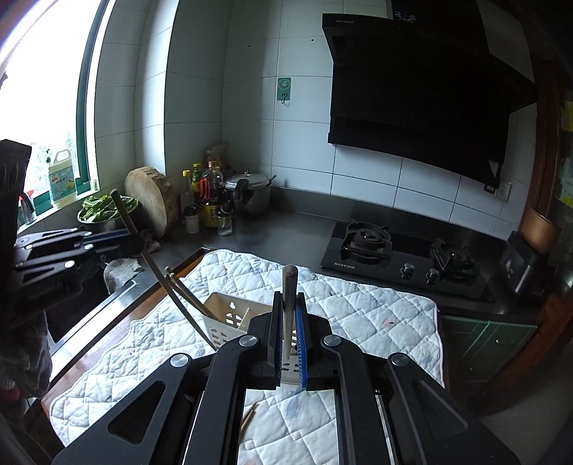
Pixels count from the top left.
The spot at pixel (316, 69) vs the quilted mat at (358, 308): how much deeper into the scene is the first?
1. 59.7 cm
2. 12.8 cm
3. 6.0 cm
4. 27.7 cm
4
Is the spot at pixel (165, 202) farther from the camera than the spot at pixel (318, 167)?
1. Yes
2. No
2
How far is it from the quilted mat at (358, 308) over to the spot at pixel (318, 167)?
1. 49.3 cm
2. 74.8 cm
2
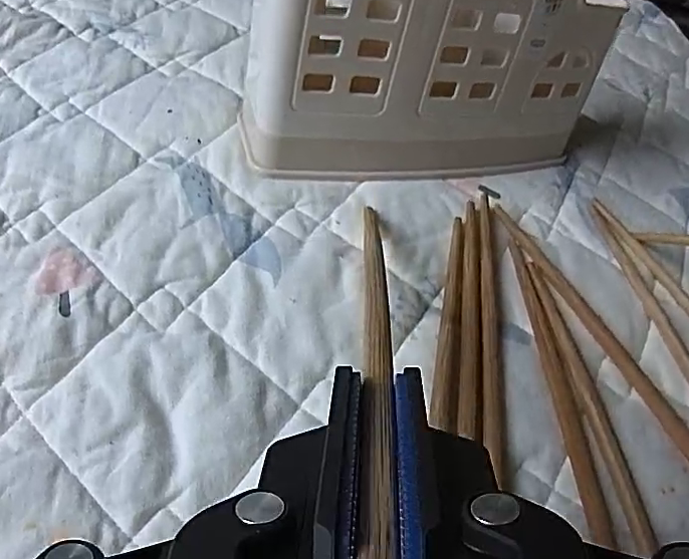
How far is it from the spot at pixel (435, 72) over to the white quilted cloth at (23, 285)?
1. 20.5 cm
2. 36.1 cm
1
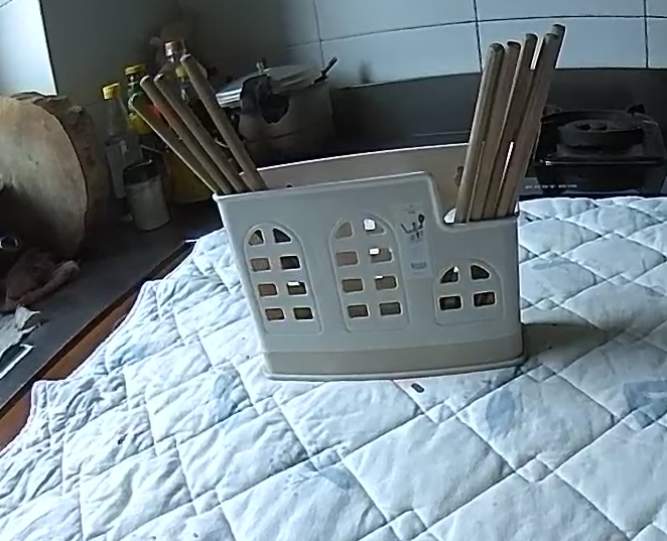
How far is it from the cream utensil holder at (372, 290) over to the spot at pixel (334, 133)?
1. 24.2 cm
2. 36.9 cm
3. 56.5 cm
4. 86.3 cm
4
